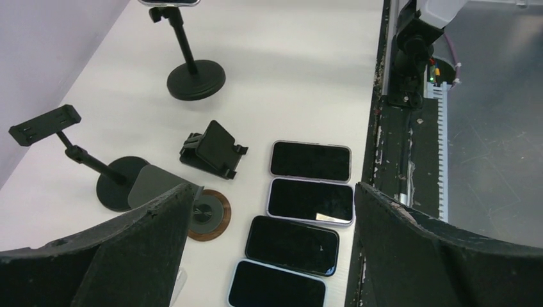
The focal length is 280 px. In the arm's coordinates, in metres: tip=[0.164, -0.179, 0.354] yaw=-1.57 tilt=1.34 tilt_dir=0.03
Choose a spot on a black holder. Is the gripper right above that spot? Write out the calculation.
Black holder: pixel (210, 153)
Where the gripper would land: (298, 256)
Gap right in the image ≈ -0.140 m
Gap up in the image ≈ 0.161 m
Image right, in the arm's axes = (cos(yaw), sin(yaw)) = (cos(-1.57), sin(-1.57)) = (0.001, -1.000)
Image up, in the arm's axes = (-sin(yaw), cos(yaw)) = (1.000, 0.001)
Move = gap right × image right + gap up × image up = -0.140 × (0.001, -1.000) + 0.161 × (1.000, 0.001) = (0.161, 0.140) m
New position = tip + move = (0.164, -0.179) + (0.161, 0.140) = (0.325, -0.039) m
Length of the move = √(0.161² + 0.140²) = 0.213 m
Lined up (within 0.02 m)? 0.213 ≥ 0.02, so no
